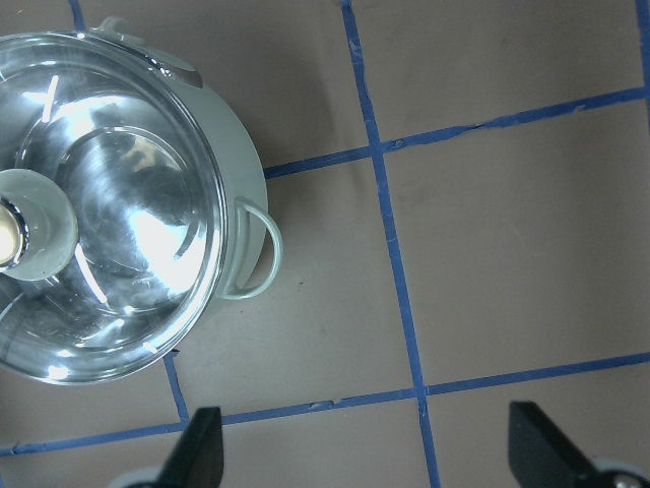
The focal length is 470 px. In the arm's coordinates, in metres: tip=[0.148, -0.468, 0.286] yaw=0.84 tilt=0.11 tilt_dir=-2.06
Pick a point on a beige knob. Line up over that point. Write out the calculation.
Beige knob: pixel (10, 228)
Spot straight below the gripper: (372, 269)
Offset right in the picture ≈ -0.196 m
Offset up in the picture ≈ 0.059 m
Picture right, in the arm's axes = (cos(yaw), sin(yaw)) = (cos(0.84), sin(0.84)) = (0.667, 0.745)
Picture up, in the arm's axes = (-sin(yaw), cos(yaw)) = (-0.745, 0.667)
Move = offset right × picture right + offset up × picture up = -0.196 × (0.667, 0.745) + 0.059 × (-0.745, 0.667) = (-0.175, -0.107) m
Target = tip + move = (0.148, -0.468) + (-0.175, -0.107) = (-0.027, -0.575) m
Length of the move = √((-0.175)² + (-0.107)²) = 0.205 m
Lined up to begin with (within 0.02 m)? 0.205 ≥ 0.02, so no
